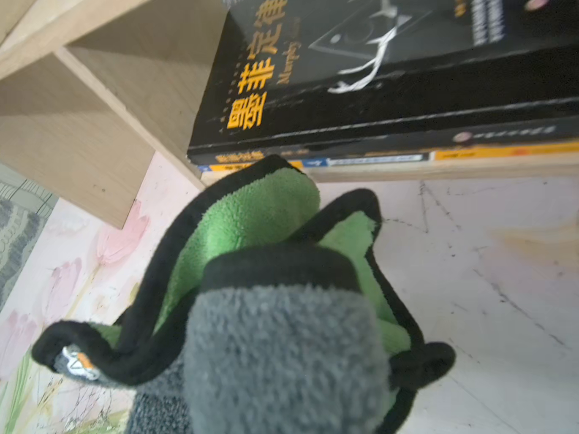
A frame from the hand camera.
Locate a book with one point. <412, 57>
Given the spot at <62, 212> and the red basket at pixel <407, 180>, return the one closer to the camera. not in view
